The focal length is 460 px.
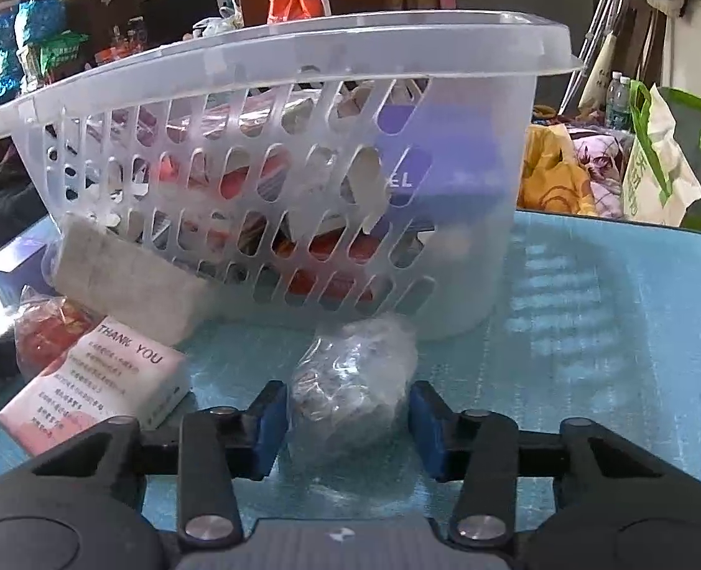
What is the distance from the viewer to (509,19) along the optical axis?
0.224m

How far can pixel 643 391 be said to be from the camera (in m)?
0.159

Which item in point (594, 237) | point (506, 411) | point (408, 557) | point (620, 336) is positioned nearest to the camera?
point (408, 557)

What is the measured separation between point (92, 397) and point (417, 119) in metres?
0.150

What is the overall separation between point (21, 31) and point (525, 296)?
10.886 feet

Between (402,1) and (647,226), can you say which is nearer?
(647,226)

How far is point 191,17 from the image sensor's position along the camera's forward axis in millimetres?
2410

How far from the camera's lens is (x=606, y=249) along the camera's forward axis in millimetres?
244

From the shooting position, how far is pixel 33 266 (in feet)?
0.756

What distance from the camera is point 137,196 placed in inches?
7.60

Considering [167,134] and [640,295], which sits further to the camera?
[640,295]

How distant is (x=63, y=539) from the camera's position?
4.5cm

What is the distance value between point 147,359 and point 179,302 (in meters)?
0.042

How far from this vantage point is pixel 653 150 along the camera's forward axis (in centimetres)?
52.0

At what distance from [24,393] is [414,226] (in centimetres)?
16.5

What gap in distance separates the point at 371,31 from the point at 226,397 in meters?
0.147

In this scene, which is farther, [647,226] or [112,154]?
[647,226]

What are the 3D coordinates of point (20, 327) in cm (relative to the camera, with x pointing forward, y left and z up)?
(18.2, 15.9, -2.1)

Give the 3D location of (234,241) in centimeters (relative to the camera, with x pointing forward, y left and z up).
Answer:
(19.4, 5.0, 1.8)

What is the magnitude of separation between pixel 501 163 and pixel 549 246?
0.120 m

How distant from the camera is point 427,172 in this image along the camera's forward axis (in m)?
0.153

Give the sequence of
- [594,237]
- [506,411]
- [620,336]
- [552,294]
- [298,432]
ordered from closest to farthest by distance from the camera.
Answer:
1. [298,432]
2. [506,411]
3. [620,336]
4. [552,294]
5. [594,237]

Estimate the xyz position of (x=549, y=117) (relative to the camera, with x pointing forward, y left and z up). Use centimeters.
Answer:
(142.6, -68.7, 57.7)
